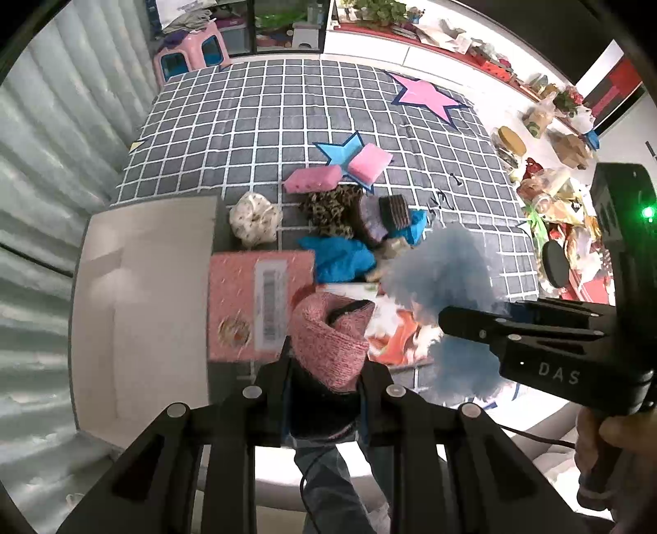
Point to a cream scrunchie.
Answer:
(255, 219)

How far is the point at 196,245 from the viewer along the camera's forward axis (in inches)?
12.36

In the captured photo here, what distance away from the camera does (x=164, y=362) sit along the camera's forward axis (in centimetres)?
27.6

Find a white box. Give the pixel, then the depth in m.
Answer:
[143, 296], 0.293 m

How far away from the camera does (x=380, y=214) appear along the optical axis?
29.9cm

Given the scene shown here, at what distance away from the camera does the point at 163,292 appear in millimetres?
298

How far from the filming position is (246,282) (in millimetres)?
171

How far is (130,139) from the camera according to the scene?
13.90 inches

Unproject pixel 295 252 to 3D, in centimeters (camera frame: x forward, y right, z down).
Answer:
(18.0, -1.9, -2.0)

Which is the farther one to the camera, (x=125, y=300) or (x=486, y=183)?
(x=486, y=183)

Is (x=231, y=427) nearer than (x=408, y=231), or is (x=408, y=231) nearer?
(x=231, y=427)

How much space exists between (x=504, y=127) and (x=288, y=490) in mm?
1433

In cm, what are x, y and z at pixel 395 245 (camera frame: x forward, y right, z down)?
(29.9, 8.9, -4.3)

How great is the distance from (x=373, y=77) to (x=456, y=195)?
343 millimetres

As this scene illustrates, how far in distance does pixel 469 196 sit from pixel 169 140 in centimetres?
57.4

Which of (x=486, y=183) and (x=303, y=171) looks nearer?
(x=303, y=171)

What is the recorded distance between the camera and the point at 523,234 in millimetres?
389

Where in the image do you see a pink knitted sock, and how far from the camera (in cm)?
(328, 345), 8.1 cm

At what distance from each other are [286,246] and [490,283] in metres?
0.259

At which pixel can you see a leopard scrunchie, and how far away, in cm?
[328, 209], 31.9 cm

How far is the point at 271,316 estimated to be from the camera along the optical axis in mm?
167

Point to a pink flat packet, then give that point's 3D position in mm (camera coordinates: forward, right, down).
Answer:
[242, 304], at (167, -55, 16)
